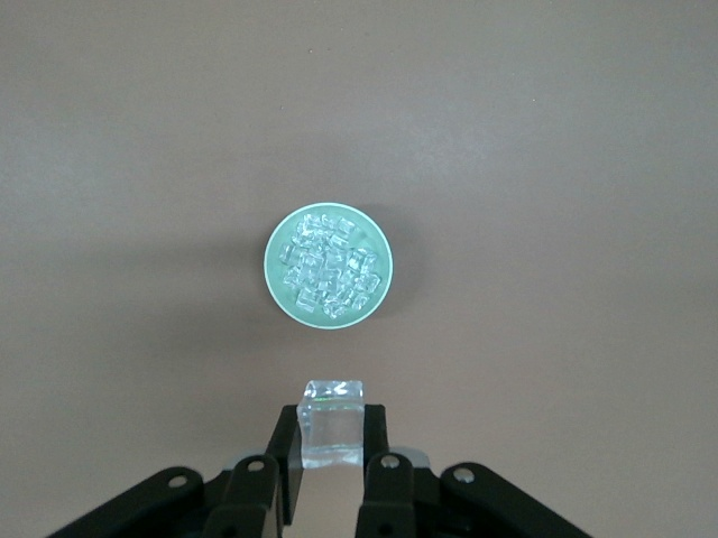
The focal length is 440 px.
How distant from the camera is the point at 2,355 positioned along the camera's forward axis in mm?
530

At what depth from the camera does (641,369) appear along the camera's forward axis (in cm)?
52.9

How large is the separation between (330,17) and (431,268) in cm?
29.4

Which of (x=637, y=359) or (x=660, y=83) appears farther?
(x=637, y=359)

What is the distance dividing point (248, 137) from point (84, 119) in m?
0.183

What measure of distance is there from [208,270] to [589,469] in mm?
541

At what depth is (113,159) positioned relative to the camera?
0.485m

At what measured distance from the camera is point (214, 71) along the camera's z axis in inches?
18.39

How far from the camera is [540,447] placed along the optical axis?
0.550 metres

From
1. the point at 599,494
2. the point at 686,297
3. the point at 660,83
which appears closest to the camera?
the point at 660,83

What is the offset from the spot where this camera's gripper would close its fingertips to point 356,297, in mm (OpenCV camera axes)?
(5, -30, 317)

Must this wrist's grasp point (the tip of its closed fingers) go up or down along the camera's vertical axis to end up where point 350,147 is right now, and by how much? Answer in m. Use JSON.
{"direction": "up", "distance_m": 0.197}

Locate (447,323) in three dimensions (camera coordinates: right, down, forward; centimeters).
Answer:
(10.2, 6.3, 51.9)

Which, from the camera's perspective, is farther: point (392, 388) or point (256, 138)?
point (392, 388)

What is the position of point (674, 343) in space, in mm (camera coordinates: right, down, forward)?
(380, 88, 522)

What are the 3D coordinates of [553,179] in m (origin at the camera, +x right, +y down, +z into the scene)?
(0.216, -0.102, 0.486)

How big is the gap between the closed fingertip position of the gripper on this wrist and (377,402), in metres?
0.390

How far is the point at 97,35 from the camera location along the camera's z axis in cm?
46.1

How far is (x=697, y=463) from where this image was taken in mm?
553

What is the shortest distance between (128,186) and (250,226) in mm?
145

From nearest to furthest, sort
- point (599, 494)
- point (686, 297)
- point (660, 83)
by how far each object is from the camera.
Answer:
point (660, 83)
point (686, 297)
point (599, 494)

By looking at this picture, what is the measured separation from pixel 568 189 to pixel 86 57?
21.62 inches

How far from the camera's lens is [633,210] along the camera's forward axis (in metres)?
0.492

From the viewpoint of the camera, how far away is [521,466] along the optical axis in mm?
555

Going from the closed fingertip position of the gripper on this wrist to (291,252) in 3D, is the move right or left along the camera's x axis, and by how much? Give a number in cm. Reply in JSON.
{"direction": "left", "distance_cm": 6.6}

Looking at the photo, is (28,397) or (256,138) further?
(28,397)

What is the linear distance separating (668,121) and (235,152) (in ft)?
1.575
